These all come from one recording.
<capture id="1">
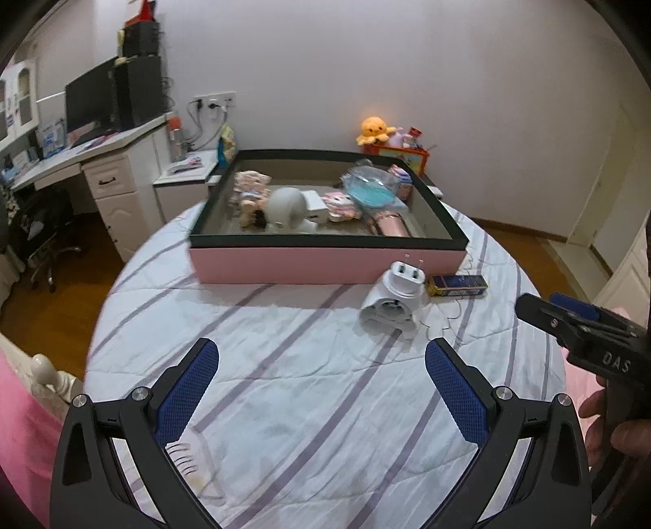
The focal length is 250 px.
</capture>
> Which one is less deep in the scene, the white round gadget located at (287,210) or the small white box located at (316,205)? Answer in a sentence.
Weighing the white round gadget located at (287,210) against the small white box located at (316,205) for camera distance, the nearer is the white round gadget.
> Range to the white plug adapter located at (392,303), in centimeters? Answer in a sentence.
The white plug adapter located at (392,303) sits 21.2 centimeters from the camera.
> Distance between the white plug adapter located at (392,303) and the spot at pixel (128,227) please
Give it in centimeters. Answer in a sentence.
A string stretched from the white plug adapter located at (392,303) to the spot at pixel (128,227) would measure 131.9 centimeters.
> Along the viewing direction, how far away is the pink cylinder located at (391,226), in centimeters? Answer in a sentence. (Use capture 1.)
The range from the camera to the pink cylinder located at (391,226) is 26.1 centimeters.
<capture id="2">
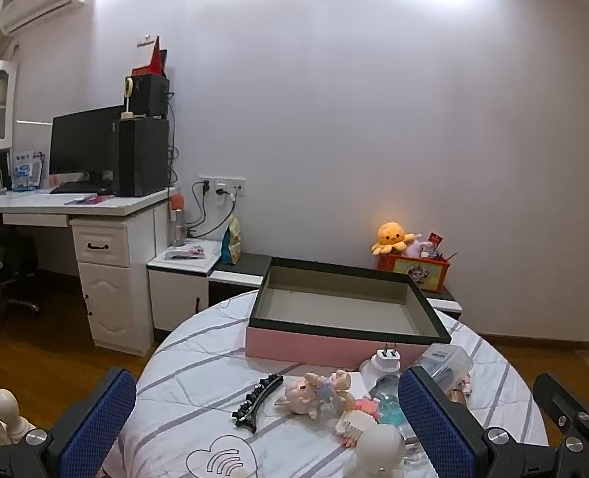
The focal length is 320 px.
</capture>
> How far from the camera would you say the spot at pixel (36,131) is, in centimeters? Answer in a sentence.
The camera sees the spot at pixel (36,131) at a depth of 157.4 centimeters.
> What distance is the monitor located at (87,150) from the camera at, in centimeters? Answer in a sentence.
Seen from the camera, the monitor located at (87,150) lies at a depth of 143.1 centimeters.
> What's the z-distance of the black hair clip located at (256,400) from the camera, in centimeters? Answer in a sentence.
The z-distance from the camera to the black hair clip located at (256,400) is 31.0 centimeters.
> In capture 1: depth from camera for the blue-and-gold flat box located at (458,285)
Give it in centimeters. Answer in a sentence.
The blue-and-gold flat box located at (458,285) lies at roughly 24.9 centimeters from the camera.
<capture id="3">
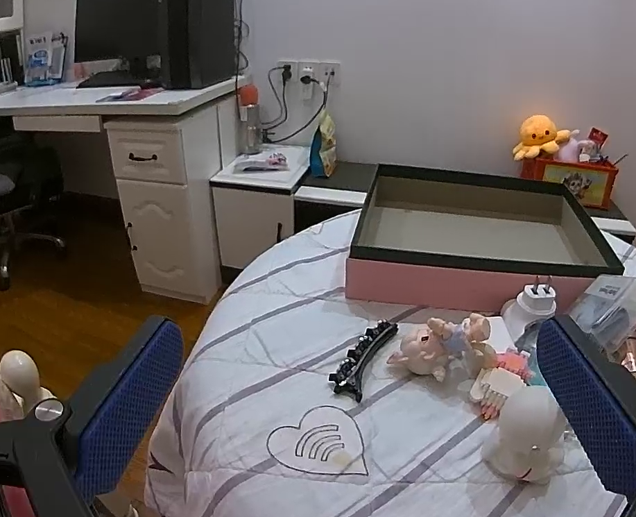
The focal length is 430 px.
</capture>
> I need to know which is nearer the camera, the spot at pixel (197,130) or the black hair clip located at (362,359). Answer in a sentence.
In this photo, of the spot at pixel (197,130) and the black hair clip located at (362,359), the one closer to the camera is the black hair clip located at (362,359).
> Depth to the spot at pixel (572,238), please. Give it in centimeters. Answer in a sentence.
The estimated depth of the spot at pixel (572,238) from the camera is 48.9 centimeters.
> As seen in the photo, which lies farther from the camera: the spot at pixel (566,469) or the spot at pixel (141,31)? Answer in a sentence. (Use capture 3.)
Between the spot at pixel (566,469) and the spot at pixel (141,31), the more distant from the lens is the spot at pixel (141,31).
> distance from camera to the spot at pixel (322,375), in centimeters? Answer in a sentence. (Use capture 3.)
The spot at pixel (322,375) has a depth from the camera of 33.7 centimeters.
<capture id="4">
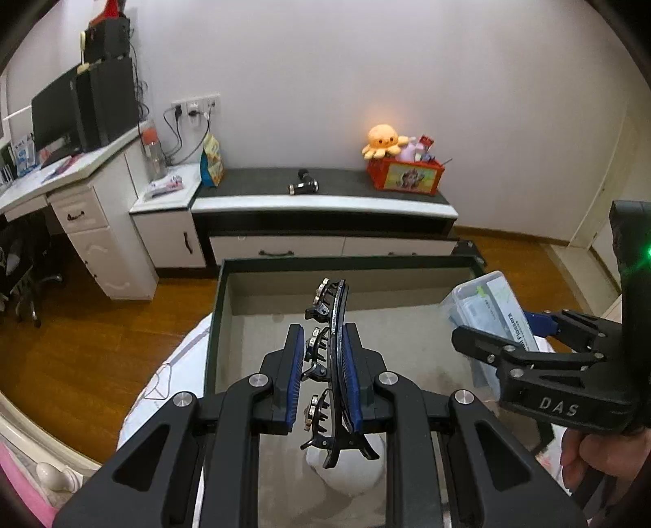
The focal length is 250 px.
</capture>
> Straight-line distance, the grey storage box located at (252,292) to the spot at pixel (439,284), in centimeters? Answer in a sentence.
The actual distance between the grey storage box located at (252,292) and the spot at pixel (439,284) is close to 21.4 centimeters.
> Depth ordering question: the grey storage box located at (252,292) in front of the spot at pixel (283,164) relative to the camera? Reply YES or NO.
YES
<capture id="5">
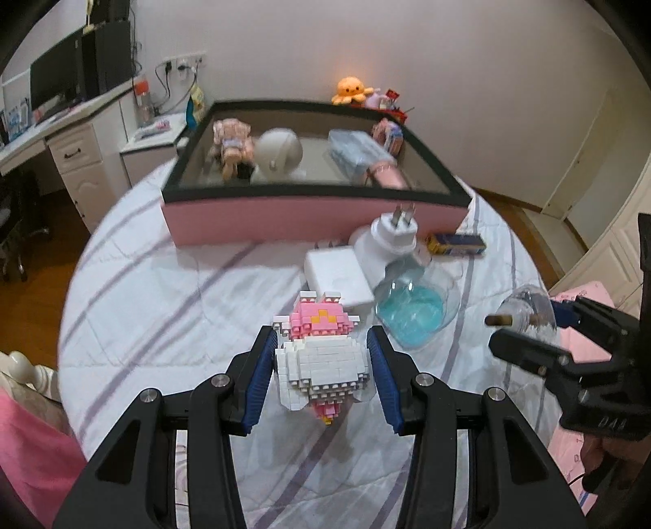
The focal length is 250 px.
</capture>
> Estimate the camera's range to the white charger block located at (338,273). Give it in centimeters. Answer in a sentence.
The white charger block located at (338,273) is at a depth of 18.2 centimeters.
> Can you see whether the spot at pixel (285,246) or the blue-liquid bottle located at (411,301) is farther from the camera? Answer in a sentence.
When the spot at pixel (285,246) and the blue-liquid bottle located at (411,301) are compared by camera distance, the farther is the spot at pixel (285,246).
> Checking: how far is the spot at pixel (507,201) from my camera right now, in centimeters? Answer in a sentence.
The depth at the spot at pixel (507,201) is 198.9 centimeters.
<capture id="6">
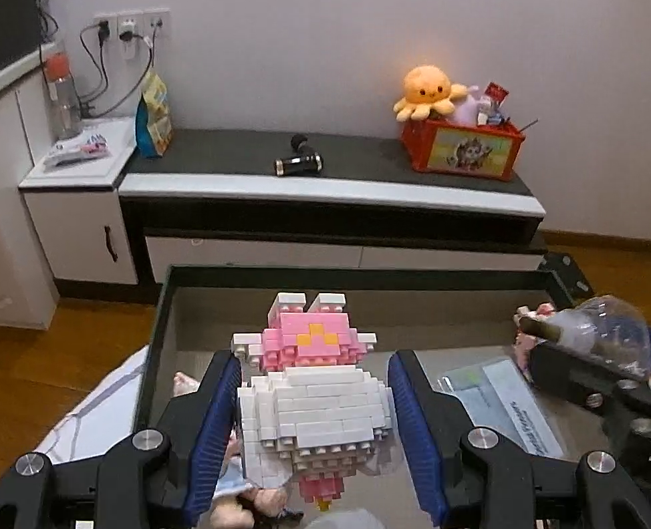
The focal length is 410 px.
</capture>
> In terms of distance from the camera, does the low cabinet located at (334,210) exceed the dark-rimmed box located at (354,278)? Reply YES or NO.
YES
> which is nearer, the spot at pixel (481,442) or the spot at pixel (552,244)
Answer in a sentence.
Between the spot at pixel (481,442) and the spot at pixel (552,244), the one more in the foreground is the spot at pixel (481,442).
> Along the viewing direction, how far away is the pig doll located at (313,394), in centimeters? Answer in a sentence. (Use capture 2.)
The range from the camera to the pig doll located at (313,394) is 30.6 centimeters.
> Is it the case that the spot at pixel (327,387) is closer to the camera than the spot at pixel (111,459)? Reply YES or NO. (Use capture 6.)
NO
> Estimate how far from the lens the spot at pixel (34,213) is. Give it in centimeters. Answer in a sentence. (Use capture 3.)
The depth of the spot at pixel (34,213) is 177.7 centimeters.
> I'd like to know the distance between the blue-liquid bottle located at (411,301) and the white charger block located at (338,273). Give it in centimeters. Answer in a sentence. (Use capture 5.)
The real-world distance between the blue-liquid bottle located at (411,301) and the white charger block located at (338,273) is approximately 6.0 centimeters.
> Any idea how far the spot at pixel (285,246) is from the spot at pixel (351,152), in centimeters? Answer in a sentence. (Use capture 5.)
In the real scene, the spot at pixel (285,246) and the spot at pixel (351,152) are separated by 14.8 centimeters, point to point.
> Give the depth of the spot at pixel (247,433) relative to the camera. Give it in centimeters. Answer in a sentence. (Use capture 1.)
In camera coordinates, the spot at pixel (247,433) has a depth of 14.3 centimeters.
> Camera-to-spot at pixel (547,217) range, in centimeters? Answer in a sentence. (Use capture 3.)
The picture puts the spot at pixel (547,217) at a depth of 55.7 centimeters.
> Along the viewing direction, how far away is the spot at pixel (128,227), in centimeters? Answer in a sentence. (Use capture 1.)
The spot at pixel (128,227) is at a depth of 99.0 centimeters.
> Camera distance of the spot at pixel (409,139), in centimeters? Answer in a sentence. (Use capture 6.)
The estimated depth of the spot at pixel (409,139) from the camera is 121.3 centimeters.
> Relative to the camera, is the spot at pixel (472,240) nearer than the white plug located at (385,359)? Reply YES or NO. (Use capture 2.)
NO
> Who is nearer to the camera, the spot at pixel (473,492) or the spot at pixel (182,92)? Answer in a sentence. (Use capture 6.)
Of the spot at pixel (182,92) and the spot at pixel (473,492), the one nearer the lens is the spot at pixel (473,492).
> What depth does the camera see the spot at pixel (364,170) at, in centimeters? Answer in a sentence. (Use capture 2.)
The picture puts the spot at pixel (364,170) at a depth of 156.9 centimeters.
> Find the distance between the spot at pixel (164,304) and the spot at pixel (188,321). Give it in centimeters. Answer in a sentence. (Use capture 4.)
The Euclidean distance from the spot at pixel (164,304) to the spot at pixel (188,321) measures 17.4 centimeters.
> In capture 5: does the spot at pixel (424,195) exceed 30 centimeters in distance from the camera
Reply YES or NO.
NO
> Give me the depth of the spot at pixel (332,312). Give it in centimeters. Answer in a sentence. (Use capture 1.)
The camera is separated from the spot at pixel (332,312) by 22.9 centimeters.
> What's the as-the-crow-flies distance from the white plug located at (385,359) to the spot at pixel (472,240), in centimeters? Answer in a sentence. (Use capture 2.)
The distance from the white plug located at (385,359) to the spot at pixel (472,240) is 157.4 centimeters.
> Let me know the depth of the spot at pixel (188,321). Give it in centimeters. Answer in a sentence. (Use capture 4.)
Measured from the camera, the spot at pixel (188,321) is 100.5 centimeters away.
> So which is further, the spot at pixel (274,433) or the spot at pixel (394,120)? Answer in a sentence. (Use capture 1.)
Seen from the camera, of the spot at pixel (274,433) and the spot at pixel (394,120) the further one is the spot at pixel (394,120).
